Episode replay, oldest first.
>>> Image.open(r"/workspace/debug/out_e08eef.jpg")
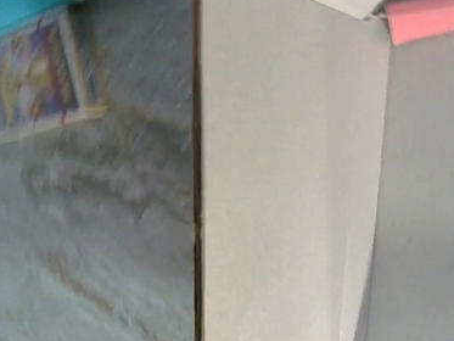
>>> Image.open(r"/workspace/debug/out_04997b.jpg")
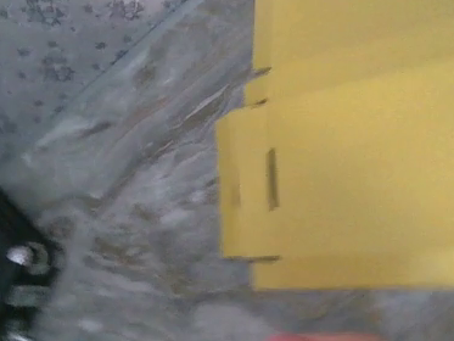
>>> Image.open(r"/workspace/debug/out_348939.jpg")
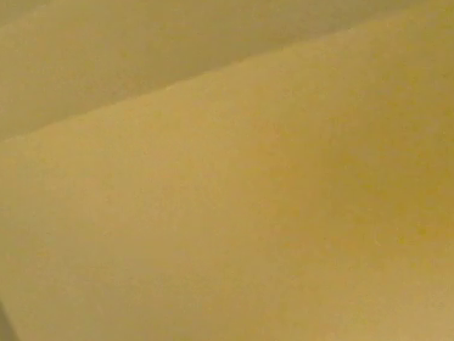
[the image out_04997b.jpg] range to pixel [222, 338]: 41.2 centimetres.
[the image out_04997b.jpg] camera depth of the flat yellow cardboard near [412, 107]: 35.5 centimetres.
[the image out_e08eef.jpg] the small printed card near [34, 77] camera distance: 28.4 centimetres.
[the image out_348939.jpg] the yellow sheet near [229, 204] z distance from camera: 14.5 centimetres.
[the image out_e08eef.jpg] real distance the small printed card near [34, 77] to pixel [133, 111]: 6.4 centimetres.
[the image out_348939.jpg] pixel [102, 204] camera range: 16.0 centimetres.
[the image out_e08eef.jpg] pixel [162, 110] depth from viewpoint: 27.3 centimetres.
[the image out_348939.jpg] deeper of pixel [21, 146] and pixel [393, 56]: Pixel [21, 146].
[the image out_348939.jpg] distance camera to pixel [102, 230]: 16.1 centimetres.
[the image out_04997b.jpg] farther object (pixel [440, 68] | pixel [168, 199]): Pixel [168, 199].
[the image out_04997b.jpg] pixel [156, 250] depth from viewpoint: 47.0 centimetres.
